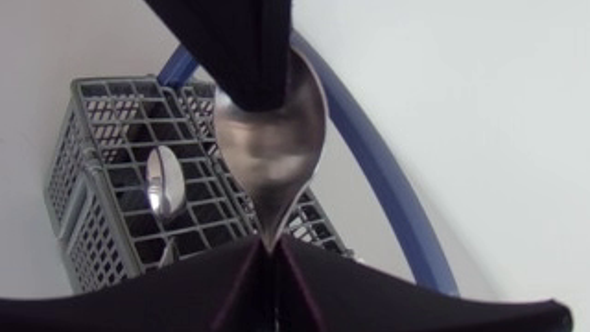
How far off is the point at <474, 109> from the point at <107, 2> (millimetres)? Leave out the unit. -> 581
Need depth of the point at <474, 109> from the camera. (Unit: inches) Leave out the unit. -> 25.3
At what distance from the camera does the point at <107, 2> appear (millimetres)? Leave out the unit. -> 485
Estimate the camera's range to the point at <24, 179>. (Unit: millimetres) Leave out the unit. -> 283
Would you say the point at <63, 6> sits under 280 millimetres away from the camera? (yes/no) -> No.
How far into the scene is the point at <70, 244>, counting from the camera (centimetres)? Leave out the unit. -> 24.0
